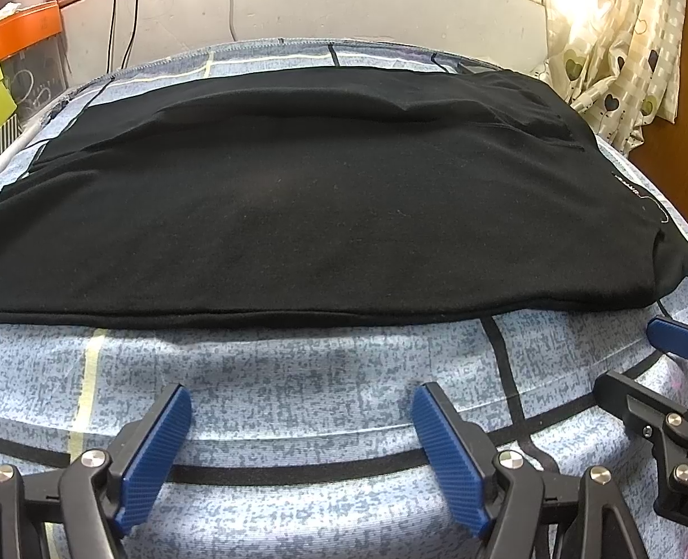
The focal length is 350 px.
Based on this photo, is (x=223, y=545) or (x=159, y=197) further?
(x=159, y=197)

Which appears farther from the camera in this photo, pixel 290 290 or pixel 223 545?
pixel 290 290

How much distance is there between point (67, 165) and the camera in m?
0.19

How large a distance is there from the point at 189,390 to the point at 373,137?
0.667ft

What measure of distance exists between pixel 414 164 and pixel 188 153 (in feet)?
0.50

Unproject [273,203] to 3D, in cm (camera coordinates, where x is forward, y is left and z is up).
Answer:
(17.7, 3.6, 4.0)

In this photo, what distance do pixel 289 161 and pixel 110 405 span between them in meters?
0.17

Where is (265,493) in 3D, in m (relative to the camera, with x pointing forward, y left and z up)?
(0.090, 0.022, -0.066)

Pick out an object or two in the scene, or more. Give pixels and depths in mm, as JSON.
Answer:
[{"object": "bed", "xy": [305, 557], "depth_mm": 77}]

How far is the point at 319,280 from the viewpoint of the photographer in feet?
0.48

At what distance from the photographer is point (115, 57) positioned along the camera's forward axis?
0.48 metres

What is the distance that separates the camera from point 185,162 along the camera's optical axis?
0.20m

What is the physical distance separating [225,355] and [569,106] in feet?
1.53

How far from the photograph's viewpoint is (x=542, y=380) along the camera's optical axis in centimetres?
12.5

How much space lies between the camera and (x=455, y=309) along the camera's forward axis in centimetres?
13.8

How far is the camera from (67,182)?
17.9 centimetres

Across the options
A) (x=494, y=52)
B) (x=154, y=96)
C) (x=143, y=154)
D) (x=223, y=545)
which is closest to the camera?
(x=223, y=545)

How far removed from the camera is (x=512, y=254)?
0.17 m
